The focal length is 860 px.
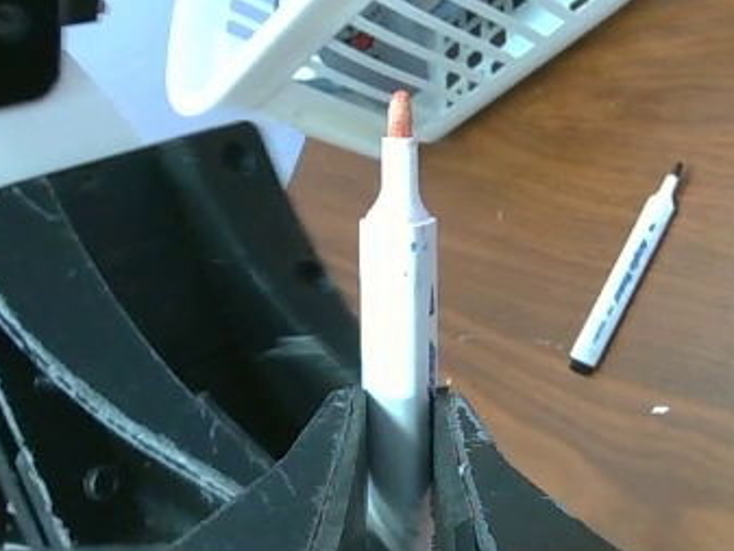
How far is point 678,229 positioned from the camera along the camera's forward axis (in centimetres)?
39.9

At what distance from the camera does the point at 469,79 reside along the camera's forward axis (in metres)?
0.508

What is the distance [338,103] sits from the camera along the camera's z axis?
1.719ft

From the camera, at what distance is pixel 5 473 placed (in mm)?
174

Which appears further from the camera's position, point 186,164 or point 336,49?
point 336,49

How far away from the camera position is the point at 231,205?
0.187m

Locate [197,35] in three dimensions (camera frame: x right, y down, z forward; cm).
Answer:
(-11.7, -16.5, 60.3)

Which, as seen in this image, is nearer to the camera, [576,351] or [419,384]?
[419,384]

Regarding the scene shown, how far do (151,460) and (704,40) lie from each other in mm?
367

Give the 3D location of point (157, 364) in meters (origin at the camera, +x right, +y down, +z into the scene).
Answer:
(-0.039, 0.017, 0.160)

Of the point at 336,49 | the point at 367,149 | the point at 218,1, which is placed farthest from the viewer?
the point at 218,1

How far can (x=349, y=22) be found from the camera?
456mm

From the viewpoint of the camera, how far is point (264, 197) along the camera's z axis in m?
0.193

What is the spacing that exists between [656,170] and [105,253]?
32.0 centimetres

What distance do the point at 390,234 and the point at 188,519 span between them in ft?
0.234

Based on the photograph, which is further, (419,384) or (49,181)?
(49,181)

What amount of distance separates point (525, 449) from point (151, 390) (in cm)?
31.1

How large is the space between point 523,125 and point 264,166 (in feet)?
1.149

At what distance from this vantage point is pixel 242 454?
15.1 cm

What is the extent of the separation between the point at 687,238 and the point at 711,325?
0.047m

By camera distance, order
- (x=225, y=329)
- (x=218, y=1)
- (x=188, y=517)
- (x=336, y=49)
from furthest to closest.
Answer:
(x=218, y=1)
(x=336, y=49)
(x=225, y=329)
(x=188, y=517)

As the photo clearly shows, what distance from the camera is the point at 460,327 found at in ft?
1.672

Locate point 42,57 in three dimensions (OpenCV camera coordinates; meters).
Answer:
(-0.070, -0.047, 0.190)
